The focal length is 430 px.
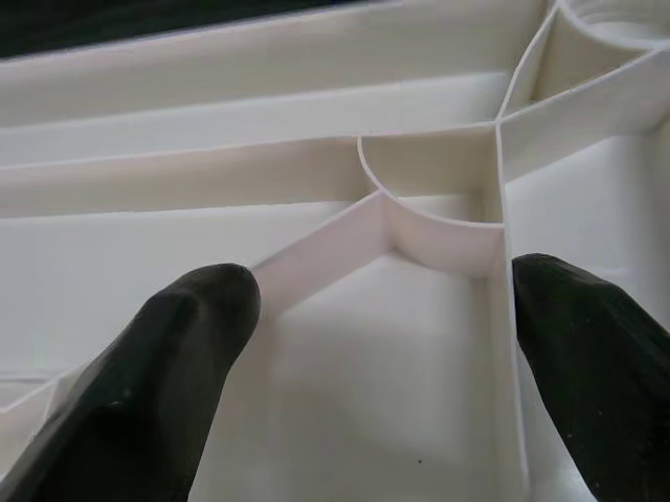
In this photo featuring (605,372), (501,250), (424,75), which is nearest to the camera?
(605,372)

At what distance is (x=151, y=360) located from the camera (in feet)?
0.198

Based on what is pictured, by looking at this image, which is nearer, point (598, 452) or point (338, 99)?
point (598, 452)

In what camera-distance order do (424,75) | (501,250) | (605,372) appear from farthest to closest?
(424,75) > (501,250) > (605,372)

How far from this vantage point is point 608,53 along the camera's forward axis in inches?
4.13

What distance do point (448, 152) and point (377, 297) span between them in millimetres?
44

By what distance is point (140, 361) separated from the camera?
0.197 ft

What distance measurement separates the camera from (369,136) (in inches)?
4.41

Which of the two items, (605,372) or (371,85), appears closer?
(605,372)

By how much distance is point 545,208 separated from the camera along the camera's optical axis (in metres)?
0.119

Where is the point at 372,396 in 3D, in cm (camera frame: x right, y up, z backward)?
(0.9, -3.8, -11.0)

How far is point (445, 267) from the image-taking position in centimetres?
11.5

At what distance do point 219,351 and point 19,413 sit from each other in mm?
75

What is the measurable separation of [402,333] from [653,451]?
63mm

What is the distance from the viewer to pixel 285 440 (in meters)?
0.109

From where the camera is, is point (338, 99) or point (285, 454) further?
point (338, 99)

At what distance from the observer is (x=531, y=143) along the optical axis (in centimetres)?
11.2

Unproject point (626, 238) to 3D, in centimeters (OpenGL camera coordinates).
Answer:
(7.5, 0.3, -11.0)

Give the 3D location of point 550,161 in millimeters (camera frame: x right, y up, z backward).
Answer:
(60, 25, -121)

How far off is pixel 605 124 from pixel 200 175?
0.120m

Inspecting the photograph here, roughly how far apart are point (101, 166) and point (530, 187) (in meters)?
0.140

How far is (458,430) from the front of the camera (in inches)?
3.94
